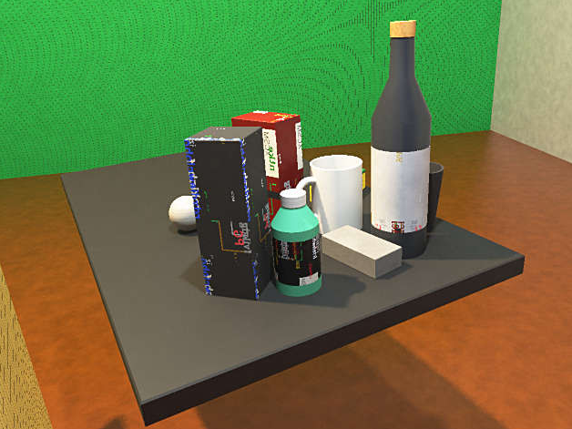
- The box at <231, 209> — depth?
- approximately 22.1 inches
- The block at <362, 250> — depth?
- approximately 25.2 inches
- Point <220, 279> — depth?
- approximately 23.8 inches
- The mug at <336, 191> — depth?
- approximately 28.6 inches
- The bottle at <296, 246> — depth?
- approximately 22.7 inches
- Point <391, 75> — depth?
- approximately 24.0 inches
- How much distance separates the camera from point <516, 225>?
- approximately 105.9 inches
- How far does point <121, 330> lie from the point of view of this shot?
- approximately 22.2 inches
